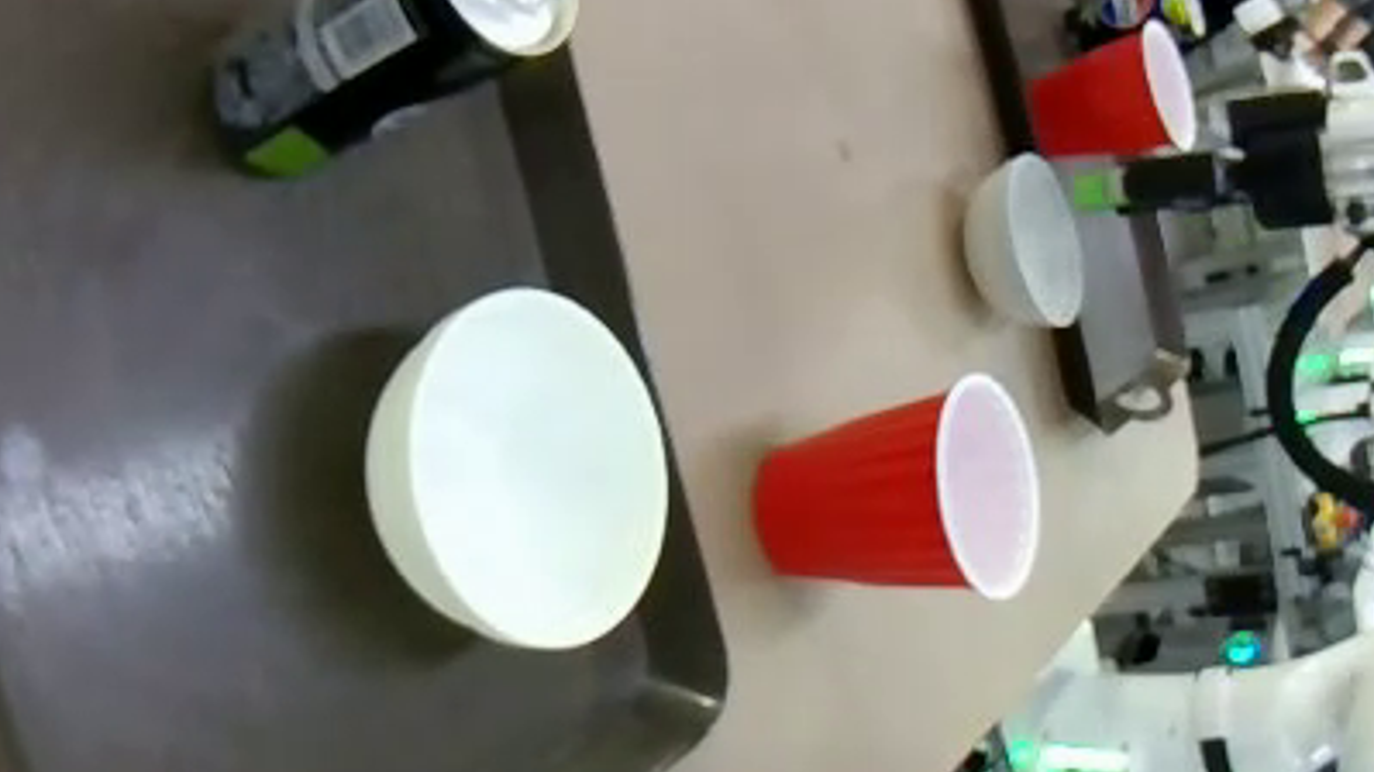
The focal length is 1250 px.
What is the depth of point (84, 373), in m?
0.310
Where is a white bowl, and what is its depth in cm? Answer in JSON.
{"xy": [514, 439], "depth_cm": 37.9}
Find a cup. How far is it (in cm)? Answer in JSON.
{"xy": [921, 491], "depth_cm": 50.6}
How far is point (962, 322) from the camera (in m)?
0.786
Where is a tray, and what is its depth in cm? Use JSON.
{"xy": [139, 342], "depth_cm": 32.5}
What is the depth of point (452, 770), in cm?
40.4
